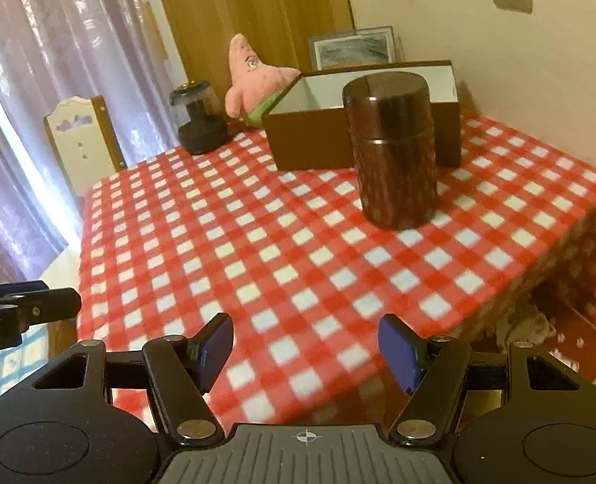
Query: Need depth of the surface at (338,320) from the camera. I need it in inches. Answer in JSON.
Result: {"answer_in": 16.5}
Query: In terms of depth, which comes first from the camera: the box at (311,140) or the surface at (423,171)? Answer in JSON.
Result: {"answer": "surface at (423,171)"}
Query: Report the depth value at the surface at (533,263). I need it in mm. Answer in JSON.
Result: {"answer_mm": 400}
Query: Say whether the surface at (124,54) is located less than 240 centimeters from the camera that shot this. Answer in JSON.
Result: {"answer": true}
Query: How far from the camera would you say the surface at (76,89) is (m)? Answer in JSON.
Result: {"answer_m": 1.412}
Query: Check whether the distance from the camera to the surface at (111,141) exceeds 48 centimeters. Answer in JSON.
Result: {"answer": true}
